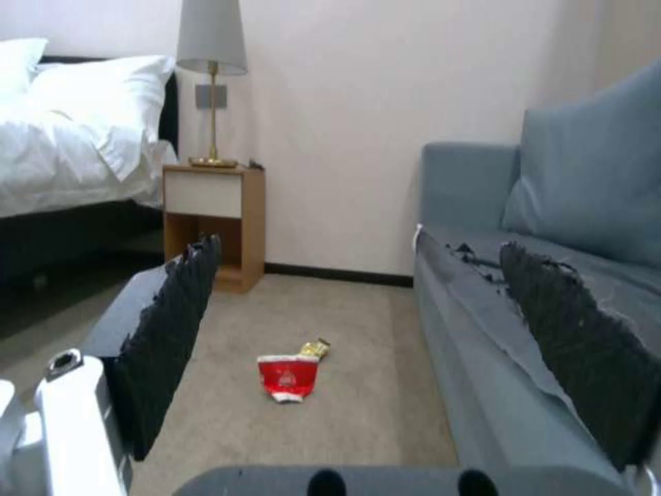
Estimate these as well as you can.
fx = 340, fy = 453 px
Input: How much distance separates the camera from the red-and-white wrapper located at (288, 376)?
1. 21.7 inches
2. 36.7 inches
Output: 2.
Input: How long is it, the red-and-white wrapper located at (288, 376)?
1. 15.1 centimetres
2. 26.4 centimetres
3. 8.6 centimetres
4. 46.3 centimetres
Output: 1.
